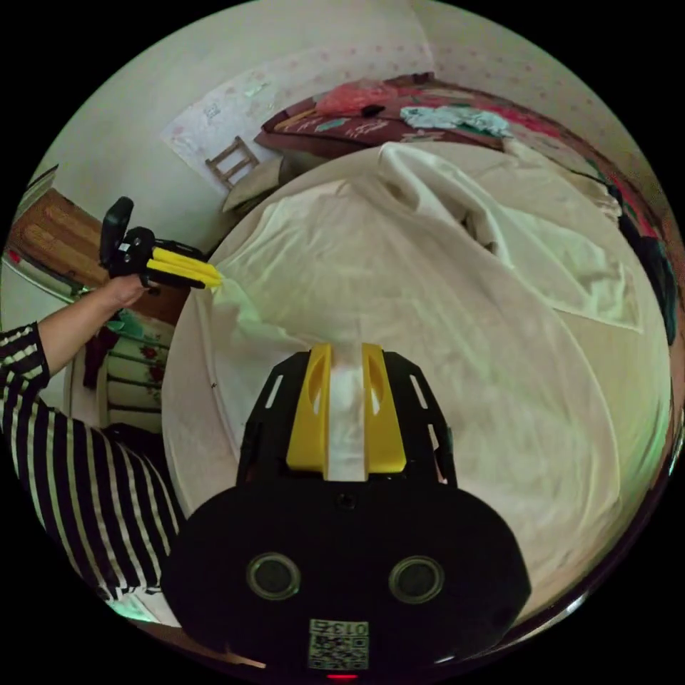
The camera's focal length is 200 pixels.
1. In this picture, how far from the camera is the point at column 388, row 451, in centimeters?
Approx. 6.2cm.
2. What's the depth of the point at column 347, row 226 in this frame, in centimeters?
Approx. 22.4cm.
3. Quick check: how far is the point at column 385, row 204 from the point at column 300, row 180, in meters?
Approx. 0.229m.
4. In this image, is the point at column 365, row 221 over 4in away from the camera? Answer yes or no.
Yes.
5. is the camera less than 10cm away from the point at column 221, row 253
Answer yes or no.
No.
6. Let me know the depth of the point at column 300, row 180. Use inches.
Approx. 12.1in.
